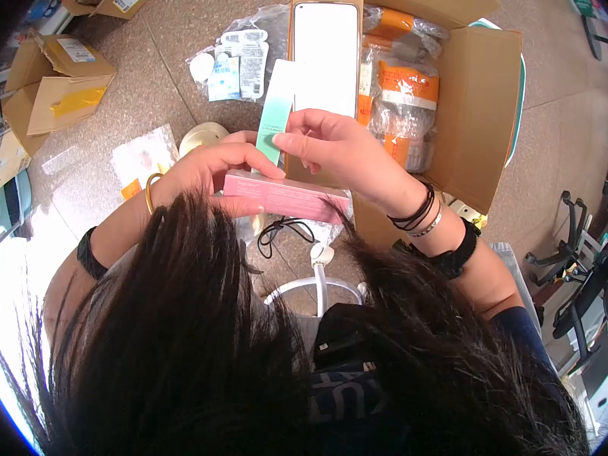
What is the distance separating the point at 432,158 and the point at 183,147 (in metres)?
0.43

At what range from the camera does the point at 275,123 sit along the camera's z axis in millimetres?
182

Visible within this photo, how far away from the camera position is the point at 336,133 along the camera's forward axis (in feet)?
0.61

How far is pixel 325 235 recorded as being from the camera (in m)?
0.55

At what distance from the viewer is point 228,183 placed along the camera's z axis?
0.18 metres

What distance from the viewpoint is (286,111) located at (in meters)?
0.18

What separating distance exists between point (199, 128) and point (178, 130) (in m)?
0.08

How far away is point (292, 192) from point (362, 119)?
0.674ft

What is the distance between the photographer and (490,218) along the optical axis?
0.63 m

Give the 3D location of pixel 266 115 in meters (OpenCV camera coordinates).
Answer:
(-0.032, -0.094, 0.178)

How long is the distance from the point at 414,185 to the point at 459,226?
6.9 cm

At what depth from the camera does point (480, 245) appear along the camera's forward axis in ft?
0.62

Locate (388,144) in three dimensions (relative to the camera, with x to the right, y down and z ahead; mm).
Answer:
(135, -134, 341)

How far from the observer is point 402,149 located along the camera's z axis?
349 millimetres

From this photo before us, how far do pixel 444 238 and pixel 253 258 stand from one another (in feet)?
1.58

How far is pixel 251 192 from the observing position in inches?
7.40

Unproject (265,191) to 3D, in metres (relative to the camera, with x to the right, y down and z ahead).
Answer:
(-0.031, -0.030, 0.188)
